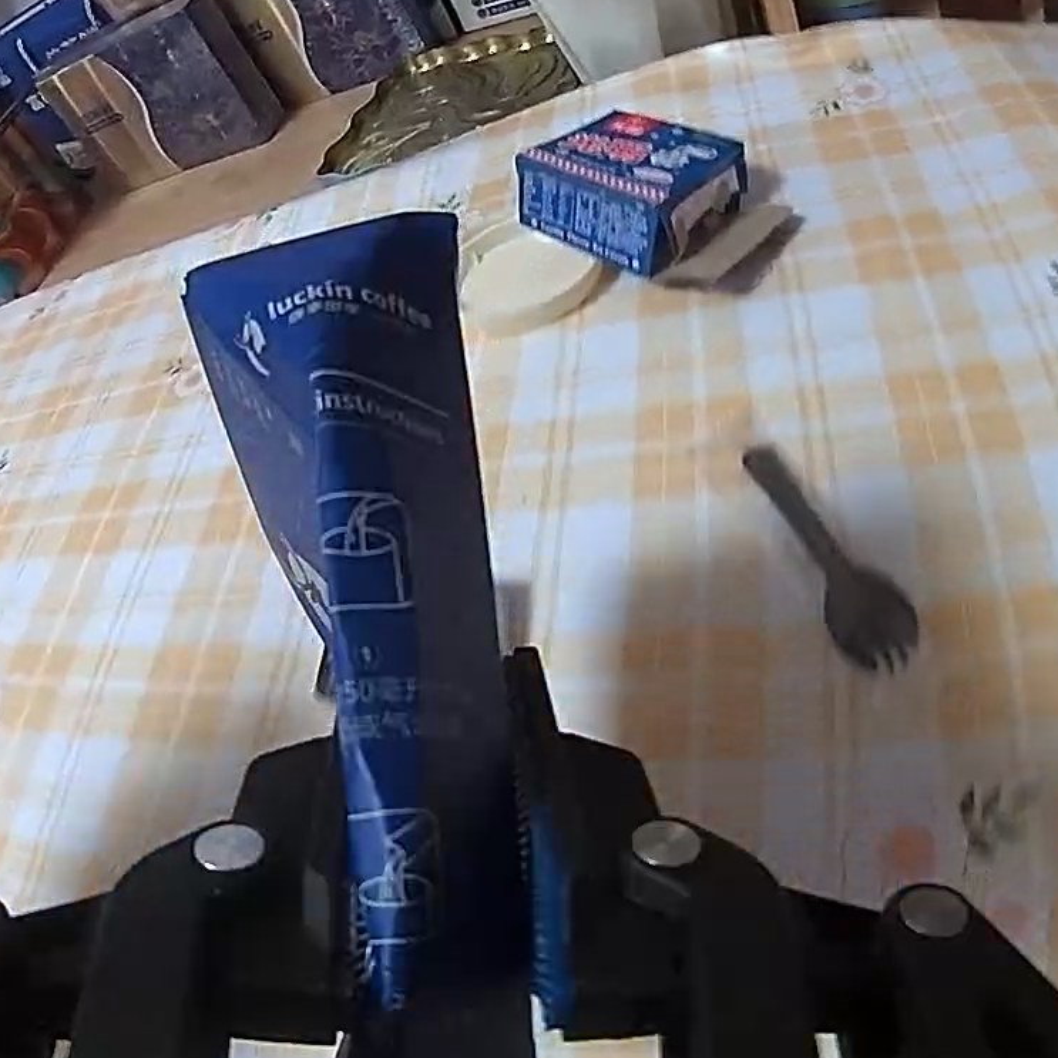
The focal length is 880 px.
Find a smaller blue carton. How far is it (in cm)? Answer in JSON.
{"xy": [632, 192], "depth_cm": 36.8}
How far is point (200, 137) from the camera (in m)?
0.816
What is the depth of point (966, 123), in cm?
38.7
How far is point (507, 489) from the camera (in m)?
0.359
